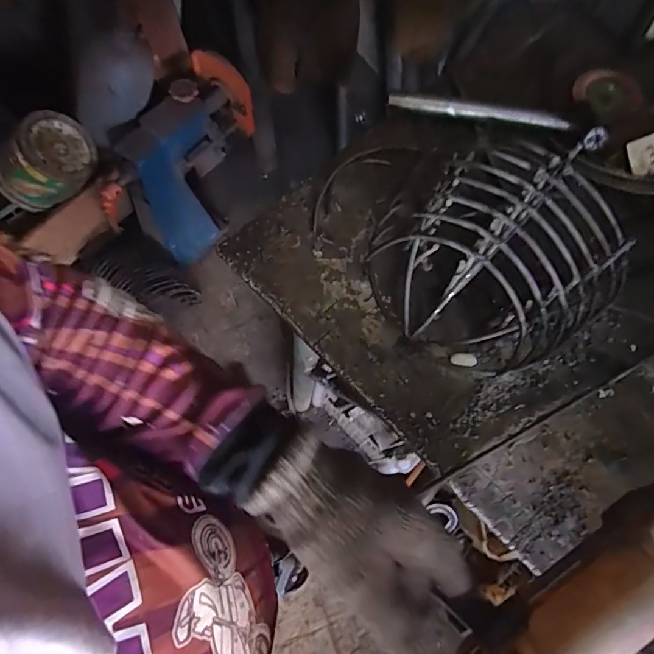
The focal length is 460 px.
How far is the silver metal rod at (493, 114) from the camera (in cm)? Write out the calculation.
Edges: (387, 100), (573, 123)
Real span ≈ 21.1 cm
Apparent span = √((573 - 387)² + (123 - 100)²) = 187 px
Distance from the camera = focal length · real span / apparent span = 460 · 21.1 / 187 = 51.9 cm
